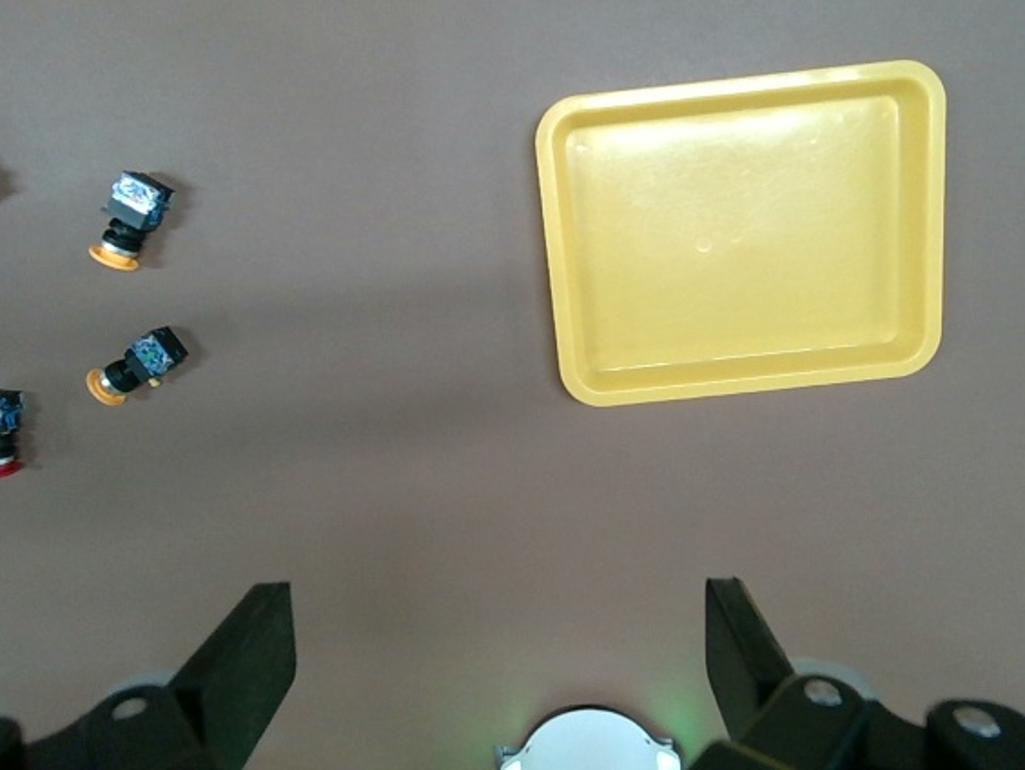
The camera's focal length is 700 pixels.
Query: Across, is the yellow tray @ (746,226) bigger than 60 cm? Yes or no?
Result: No
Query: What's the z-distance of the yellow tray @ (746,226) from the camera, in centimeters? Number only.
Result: 61.2
